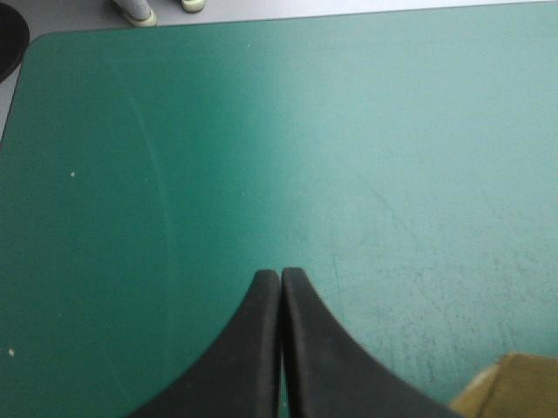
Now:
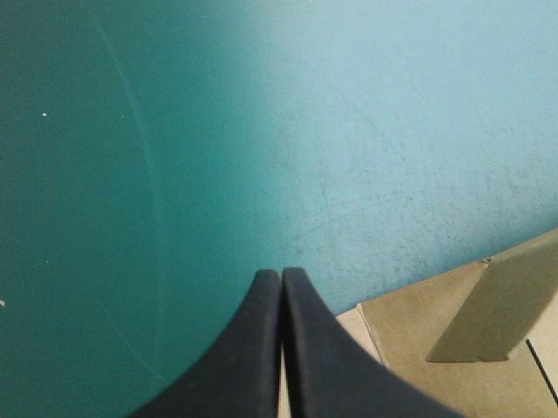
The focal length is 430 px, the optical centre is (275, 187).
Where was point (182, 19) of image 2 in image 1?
[210, 95]
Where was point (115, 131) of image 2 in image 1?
[137, 193]
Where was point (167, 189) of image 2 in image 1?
[182, 251]
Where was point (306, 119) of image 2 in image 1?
[319, 192]
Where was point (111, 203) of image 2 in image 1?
[126, 261]
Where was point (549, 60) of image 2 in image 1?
[553, 150]
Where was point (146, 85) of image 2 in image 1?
[171, 152]
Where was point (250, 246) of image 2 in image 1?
hidden
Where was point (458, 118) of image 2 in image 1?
[466, 200]
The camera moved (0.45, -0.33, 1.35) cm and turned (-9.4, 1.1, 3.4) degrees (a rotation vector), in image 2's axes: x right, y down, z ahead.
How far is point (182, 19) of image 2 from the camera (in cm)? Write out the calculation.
Same point in image 1: (210, 95)
Lens distortion: small
Corrected for the turn = (210, 95) rotated by (9.4, -1.1, -3.4) degrees = (190, 22)
Disparity in x = 190 - 182 = 8 px, too small to triangulate
Depth ≈ 41.9 cm
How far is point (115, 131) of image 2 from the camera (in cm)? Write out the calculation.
Same point in image 1: (137, 193)
Lens distortion: small
Corrected for the turn = (137, 193) rotated by (9.4, -1.1, -3.4) degrees = (125, 130)
Disparity in x = 125 - 115 = 10 px
Pixels from centre = 125 - 275 = -150 px
Depth = (focal length · move right - pixels from centre · move ahead) / disparity = (430 · 0.45 - (-150) · 1.35) / 10 = (193.5 - (-202.5)) / 10 = 396 / 10 = 39.6 cm
